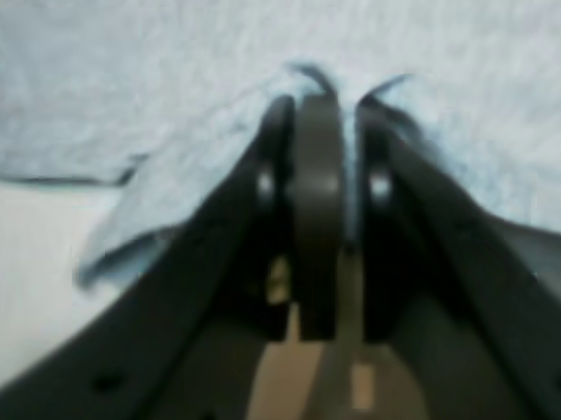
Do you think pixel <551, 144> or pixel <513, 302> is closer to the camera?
pixel <513, 302>

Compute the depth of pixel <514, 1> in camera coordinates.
16.4 cm

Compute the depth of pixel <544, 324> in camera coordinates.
6.3 cm

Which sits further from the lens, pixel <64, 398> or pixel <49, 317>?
pixel <49, 317>

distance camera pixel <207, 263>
7.8 cm

